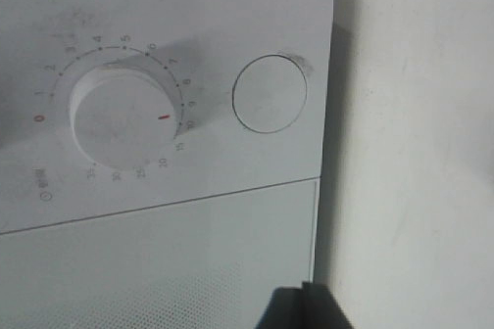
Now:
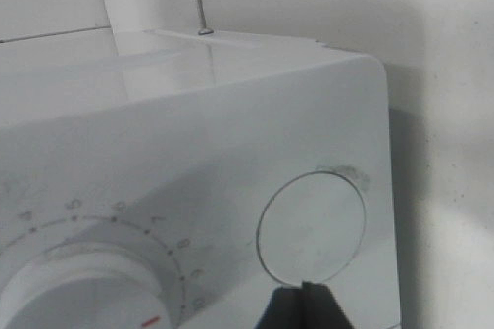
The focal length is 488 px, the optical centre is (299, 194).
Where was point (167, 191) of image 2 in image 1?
[181, 44]
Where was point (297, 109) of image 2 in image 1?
[272, 9]
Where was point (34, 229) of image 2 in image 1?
[101, 48]
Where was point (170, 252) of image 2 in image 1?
[177, 85]
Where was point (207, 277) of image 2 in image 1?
[197, 108]
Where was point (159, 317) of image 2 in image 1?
[169, 115]
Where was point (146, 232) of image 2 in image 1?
[165, 68]
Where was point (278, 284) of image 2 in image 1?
[243, 126]
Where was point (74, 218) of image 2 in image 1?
[124, 47]
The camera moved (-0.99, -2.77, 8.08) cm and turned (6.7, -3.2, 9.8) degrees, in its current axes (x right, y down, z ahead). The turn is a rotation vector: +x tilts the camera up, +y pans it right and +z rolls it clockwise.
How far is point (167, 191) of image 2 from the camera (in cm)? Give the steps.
In image 1: (181, 44)
Lens distortion: small
Without the rotation = (181, 44) rotated by (-6.7, 3.2, -9.8) degrees = (194, 125)
Parallax in y = 125 - 191 = -66 px
Pixels from centre = 125 - 194 = -69 px
Depth = (focal length * move down - pixels from centre * move ahead) / parallax = (488 * (-2.77) - (-69) * 8.08) / (-66) = (-1351.76 - (-557.52)) / (-66) = -794.24 / (-66) = 12.0 cm
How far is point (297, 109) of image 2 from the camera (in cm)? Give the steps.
In image 1: (272, 9)
Lens distortion: small
Without the rotation = (272, 9) rotated by (-6.7, 3.2, -9.8) degrees = (275, 77)
Parallax in y = 77 - 109 = -32 px
Pixels from centre = 77 - 194 = -117 px
Depth = (focal length * move down - pixels from centre * move ahead) / parallax = (488 * (-2.77) - (-117) * 8.08) / (-32) = (-1351.76 - (-945.36)) / (-32) = -406.4 / (-32) = 12.7 cm
